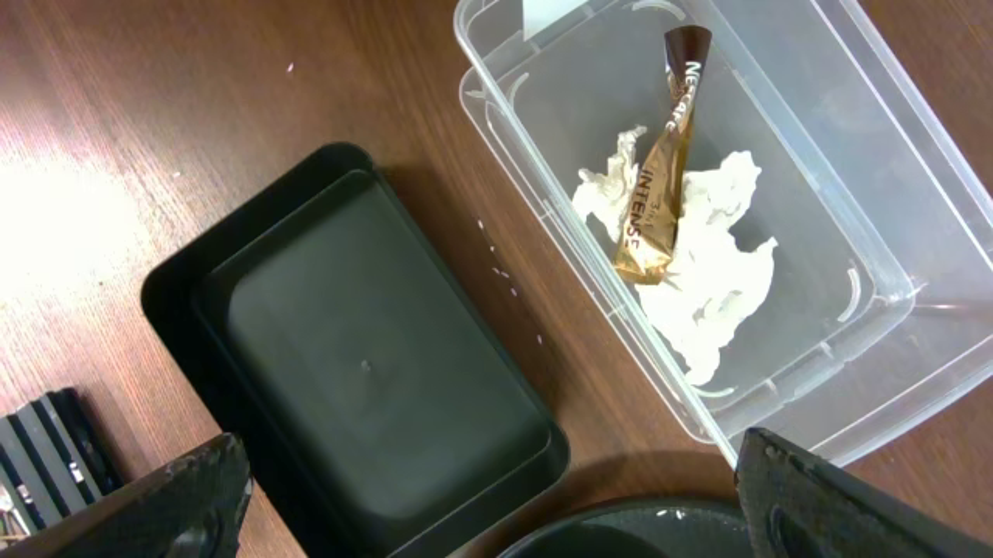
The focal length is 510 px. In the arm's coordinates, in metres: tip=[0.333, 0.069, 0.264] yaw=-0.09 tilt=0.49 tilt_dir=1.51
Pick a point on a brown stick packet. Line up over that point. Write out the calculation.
Brown stick packet: pixel (646, 248)
Where the gripper would land: (503, 339)
Error right in the picture ≈ 0.095 m
Error up in the picture ≈ 0.064 m
Picture right, in the arm's axes = (cos(yaw), sin(yaw)) = (cos(-0.09), sin(-0.09)) = (0.996, -0.090)
Picture up, in the arm's axes = (-sin(yaw), cos(yaw)) = (0.090, 0.996)
Move = error right × picture right + error up × picture up = 0.095 × (0.996, -0.090) + 0.064 × (0.090, 0.996) = (0.100, 0.055) m
New position = tip + move = (0.333, 0.069) + (0.100, 0.055) = (0.433, 0.124) m
Distance to move = √(0.100² + 0.055²) = 0.114 m
Lined up before moving (within 0.02 m)? 0.114 ≥ 0.02, so no
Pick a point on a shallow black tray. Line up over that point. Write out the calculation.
Shallow black tray: pixel (346, 365)
Where the gripper would land: (503, 339)
Error right in the picture ≈ -0.115 m
Error up in the picture ≈ -0.019 m
Picture right, in the arm's axes = (cos(yaw), sin(yaw)) = (cos(-0.09), sin(-0.09)) = (0.996, -0.090)
Picture up, in the arm's axes = (-sin(yaw), cos(yaw)) = (0.090, 0.996)
Move = error right × picture right + error up × picture up = -0.115 × (0.996, -0.090) + (-0.019) × (0.090, 0.996) = (-0.116, -0.009) m
New position = tip + move = (0.333, 0.069) + (-0.116, -0.009) = (0.217, 0.060) m
Distance to move = √((-0.116)² + (-0.009)²) = 0.116 m
Lined up before moving (within 0.02 m)? 0.116 ≥ 0.02, so no
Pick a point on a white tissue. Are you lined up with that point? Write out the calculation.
White tissue: pixel (711, 293)
Where the gripper would land: (503, 339)
Error right in the picture ≈ 0.142 m
Error up in the picture ≈ 0.034 m
Picture right, in the arm's axes = (cos(yaw), sin(yaw)) = (cos(-0.09), sin(-0.09)) = (0.996, -0.090)
Picture up, in the arm's axes = (-sin(yaw), cos(yaw)) = (0.090, 0.996)
Move = error right × picture right + error up × picture up = 0.142 × (0.996, -0.090) + 0.034 × (0.090, 0.996) = (0.144, 0.021) m
New position = tip + move = (0.333, 0.069) + (0.144, 0.021) = (0.477, 0.090) m
Distance to move = √(0.144² + 0.021²) = 0.146 m
Lined up (within 0.02 m)? 0.146 ≥ 0.02, so no
